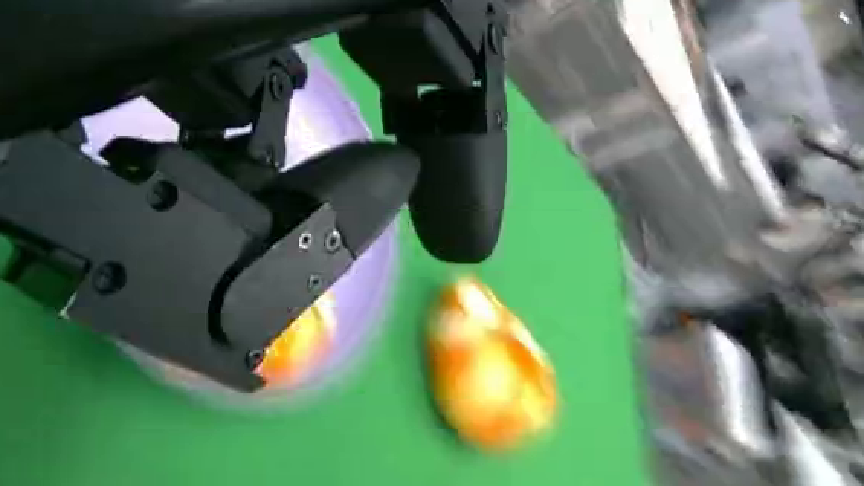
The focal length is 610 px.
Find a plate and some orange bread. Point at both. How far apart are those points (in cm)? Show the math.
Plate: pixel (367, 280), depth ≈ 34.1 cm
Orange bread: pixel (489, 375), depth ≈ 34.2 cm
Gap across the image ≈ 8.8 cm
Depth gap = 34.2 − 34.1 = 0.1 cm
Straight-line distance = √(gap across the image² + depth gap²) = √(8.8² + 0.1²) = 8.8 cm
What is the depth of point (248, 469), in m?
0.25
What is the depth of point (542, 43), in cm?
123.5
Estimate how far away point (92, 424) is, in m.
0.21
